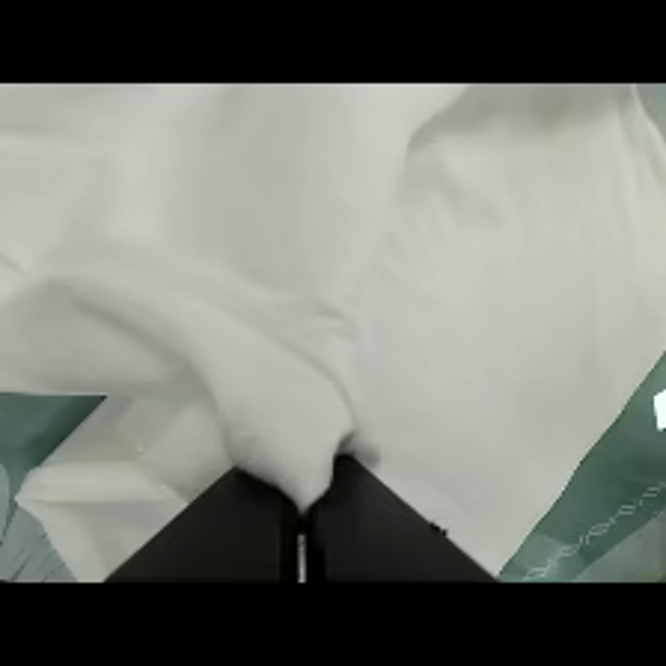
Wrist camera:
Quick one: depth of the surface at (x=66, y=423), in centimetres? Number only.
26.9
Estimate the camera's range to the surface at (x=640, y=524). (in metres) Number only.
0.519
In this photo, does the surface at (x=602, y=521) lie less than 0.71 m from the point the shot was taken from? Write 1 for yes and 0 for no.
1
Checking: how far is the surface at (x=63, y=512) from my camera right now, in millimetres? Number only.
268
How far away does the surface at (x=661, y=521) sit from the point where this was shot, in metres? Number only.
0.535
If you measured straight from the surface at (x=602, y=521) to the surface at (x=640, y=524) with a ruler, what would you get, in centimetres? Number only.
4.8
